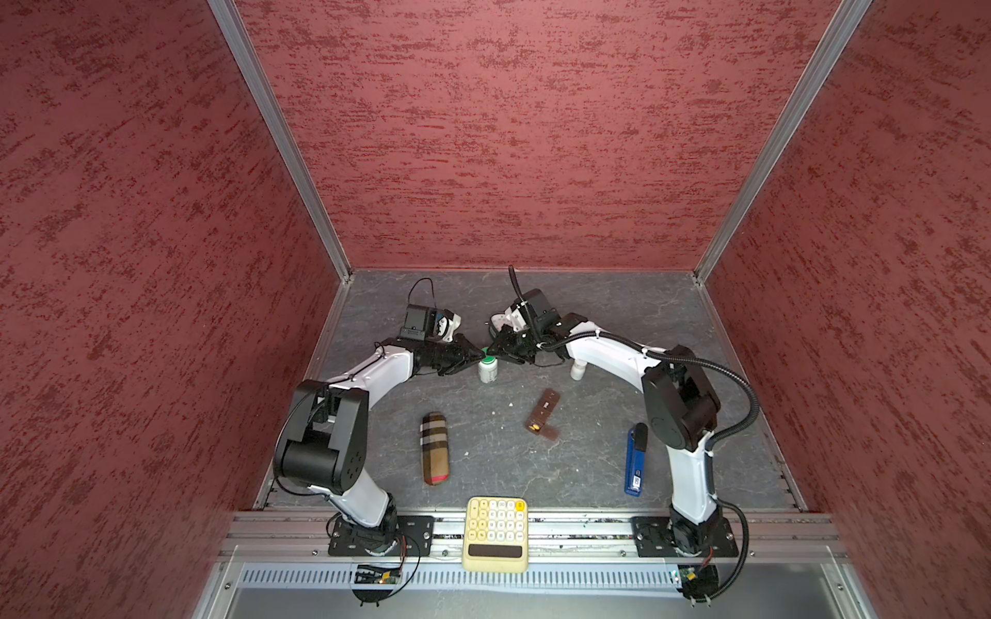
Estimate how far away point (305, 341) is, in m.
1.052
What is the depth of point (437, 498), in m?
0.809
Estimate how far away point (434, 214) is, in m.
1.099
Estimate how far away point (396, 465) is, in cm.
85.0
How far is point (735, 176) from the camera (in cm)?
100.6
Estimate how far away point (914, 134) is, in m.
0.616
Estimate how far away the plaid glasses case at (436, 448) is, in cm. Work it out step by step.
Real size ≈ 16.0 cm
Edge pixels: (434, 411), (437, 484)
Apparent size = √((437 − 434)² + (484 − 411)²) = 73 px
Focal length ≈ 370 px
Depth = focal length × real size / apparent size = 370 × 16.0 / 73 = 81.1 cm
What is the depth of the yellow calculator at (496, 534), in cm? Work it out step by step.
Real size ≈ 12.9 cm
Edge pixels: (463, 534), (528, 534)
Apparent size = 528 − 463 = 65 px
Depth = focal length × real size / apparent size = 370 × 12.9 / 65 = 73.4 cm
